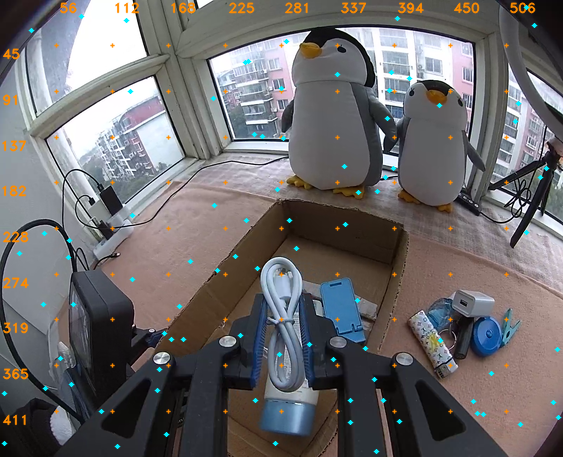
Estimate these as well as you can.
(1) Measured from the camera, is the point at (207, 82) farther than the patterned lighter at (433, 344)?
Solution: yes
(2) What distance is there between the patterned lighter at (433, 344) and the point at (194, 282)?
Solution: The vector from the patterned lighter at (433, 344) to the point at (194, 282) has a length of 316 mm.
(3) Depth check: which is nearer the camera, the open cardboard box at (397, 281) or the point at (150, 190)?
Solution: Checking the open cardboard box at (397, 281) against the point at (150, 190), the one with less depth is the open cardboard box at (397, 281).
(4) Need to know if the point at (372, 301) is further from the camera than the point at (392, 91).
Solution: no
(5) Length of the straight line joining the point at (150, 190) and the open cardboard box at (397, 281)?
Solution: A straight line from the point at (150, 190) to the open cardboard box at (397, 281) would be 615 mm long.
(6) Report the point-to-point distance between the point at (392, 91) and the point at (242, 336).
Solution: The straight-line distance between the point at (392, 91) and the point at (242, 336) is 462 mm.
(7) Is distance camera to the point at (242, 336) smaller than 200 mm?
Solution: yes
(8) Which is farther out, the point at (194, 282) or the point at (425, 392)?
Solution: From the camera's viewpoint, the farther of the point at (194, 282) and the point at (425, 392) is the point at (194, 282).
